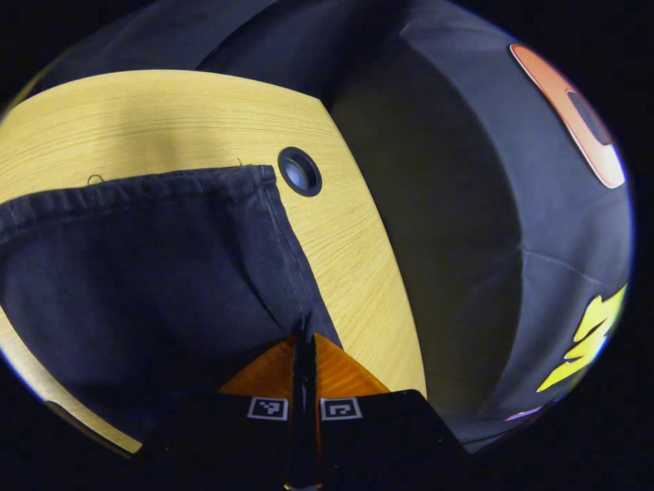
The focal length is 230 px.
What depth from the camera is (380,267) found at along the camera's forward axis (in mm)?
293

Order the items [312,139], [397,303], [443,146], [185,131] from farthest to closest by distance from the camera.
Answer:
1. [397,303]
2. [312,139]
3. [443,146]
4. [185,131]

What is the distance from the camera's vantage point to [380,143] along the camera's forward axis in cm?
25.8

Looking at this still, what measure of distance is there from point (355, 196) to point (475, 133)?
0.583 feet

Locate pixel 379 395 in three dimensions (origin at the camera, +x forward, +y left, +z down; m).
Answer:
(0.064, -0.021, 0.063)

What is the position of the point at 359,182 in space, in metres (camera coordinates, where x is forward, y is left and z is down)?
(0.303, -0.047, -0.101)

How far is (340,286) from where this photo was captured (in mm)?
217

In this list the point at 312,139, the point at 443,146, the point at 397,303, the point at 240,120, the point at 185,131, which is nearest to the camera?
the point at 185,131

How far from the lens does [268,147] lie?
183 mm

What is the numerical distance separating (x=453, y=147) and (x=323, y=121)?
188mm

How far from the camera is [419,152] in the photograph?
0.749 feet

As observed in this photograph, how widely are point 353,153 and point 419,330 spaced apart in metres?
0.352

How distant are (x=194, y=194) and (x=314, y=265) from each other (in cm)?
12.0

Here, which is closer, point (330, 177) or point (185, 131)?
point (185, 131)

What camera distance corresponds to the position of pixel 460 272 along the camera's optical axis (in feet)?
0.845

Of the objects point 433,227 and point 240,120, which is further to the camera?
point 433,227

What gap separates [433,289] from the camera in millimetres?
299

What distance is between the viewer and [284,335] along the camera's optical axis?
0.445 ft

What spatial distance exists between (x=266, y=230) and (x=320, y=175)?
11.8cm

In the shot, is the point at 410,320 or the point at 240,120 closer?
the point at 240,120

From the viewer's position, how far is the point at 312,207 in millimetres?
212

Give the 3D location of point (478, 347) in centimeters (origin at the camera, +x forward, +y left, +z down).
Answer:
(28.1, -26.5, 19.3)

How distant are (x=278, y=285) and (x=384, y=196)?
0.702ft
